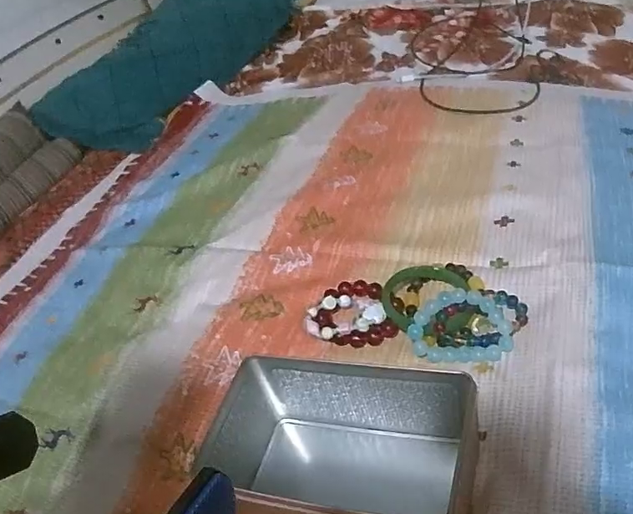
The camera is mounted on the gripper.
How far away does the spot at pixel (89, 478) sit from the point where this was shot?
33.9 centimeters.

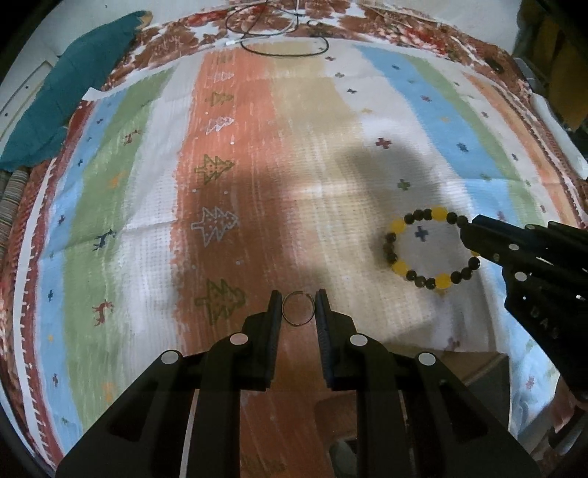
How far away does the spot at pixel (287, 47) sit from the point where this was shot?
32.1 centimeters.

